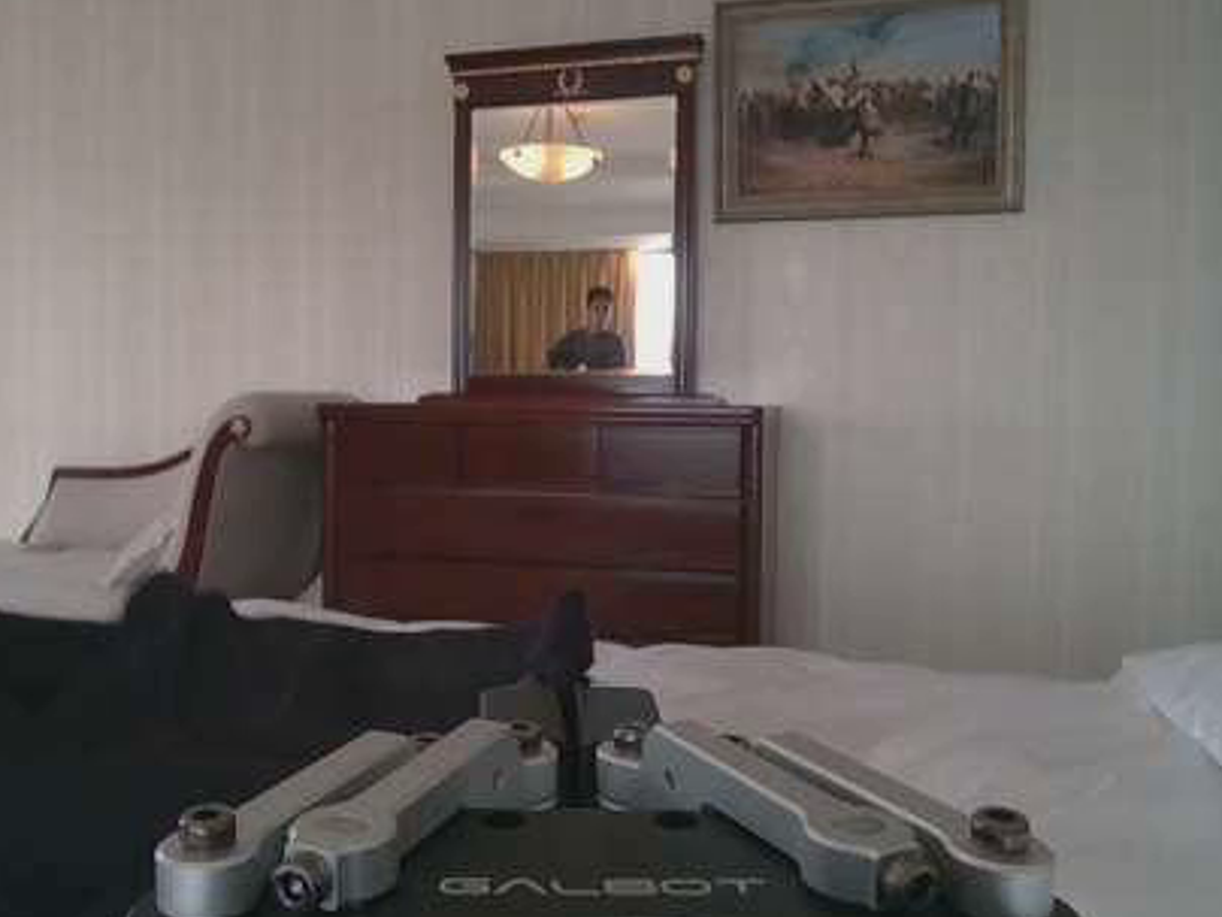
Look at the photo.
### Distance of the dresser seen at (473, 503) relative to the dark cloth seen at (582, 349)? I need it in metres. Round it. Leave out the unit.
0.6

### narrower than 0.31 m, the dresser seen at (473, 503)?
No

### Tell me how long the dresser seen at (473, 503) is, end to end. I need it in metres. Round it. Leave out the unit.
1.1

